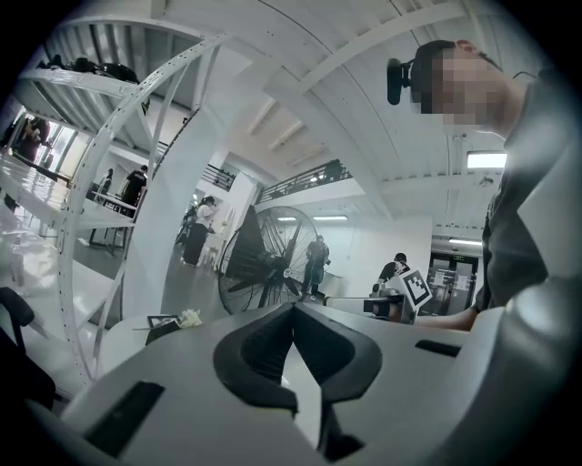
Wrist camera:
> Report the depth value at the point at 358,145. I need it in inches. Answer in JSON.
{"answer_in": 63.2}
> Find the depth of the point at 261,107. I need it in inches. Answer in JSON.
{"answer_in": 153.5}
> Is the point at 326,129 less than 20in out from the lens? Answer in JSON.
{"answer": false}
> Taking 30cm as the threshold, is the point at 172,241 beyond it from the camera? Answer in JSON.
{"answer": true}
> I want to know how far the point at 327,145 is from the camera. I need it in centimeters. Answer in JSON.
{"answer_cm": 155.7}
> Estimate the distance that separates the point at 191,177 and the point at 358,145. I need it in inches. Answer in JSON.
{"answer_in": 79.0}
